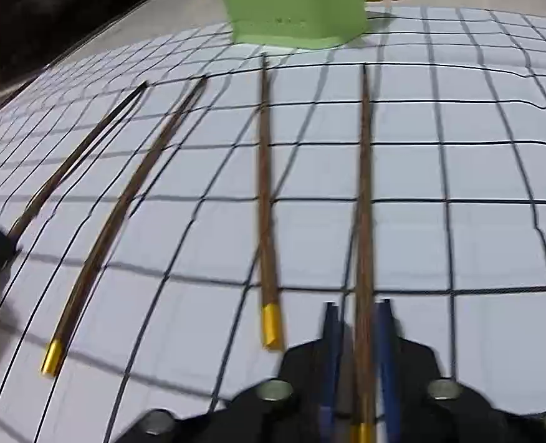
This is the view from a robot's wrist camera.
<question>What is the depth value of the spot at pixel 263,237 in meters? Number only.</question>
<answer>0.169</answer>
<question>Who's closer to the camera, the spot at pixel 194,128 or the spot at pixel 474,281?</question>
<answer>spot at pixel 474,281</answer>
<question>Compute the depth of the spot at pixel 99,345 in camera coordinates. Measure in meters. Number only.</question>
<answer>0.150</answer>
